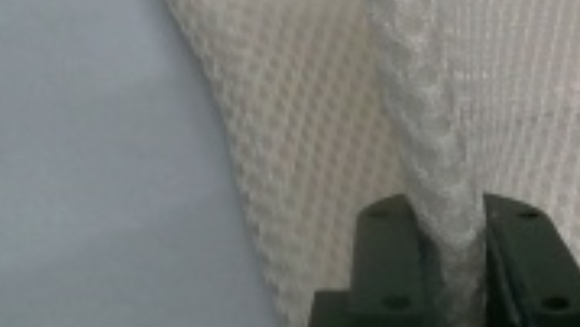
[INFO] less depth (the spot at pixel (477, 114) vs the spot at pixel (273, 228)): the spot at pixel (273, 228)
[INFO] less depth (the spot at pixel (264, 114) vs the spot at pixel (387, 250)): the spot at pixel (387, 250)
[INFO] less depth (the spot at pixel (529, 14) vs the spot at pixel (212, 318)): the spot at pixel (212, 318)
[INFO] depth to the spot at pixel (40, 318): 5 in
[INFO] the spot at pixel (212, 318) ↔ the spot at pixel (387, 250) distance: 2 in
[INFO] the spot at pixel (273, 228) → the spot at pixel (477, 114) length: 2 in
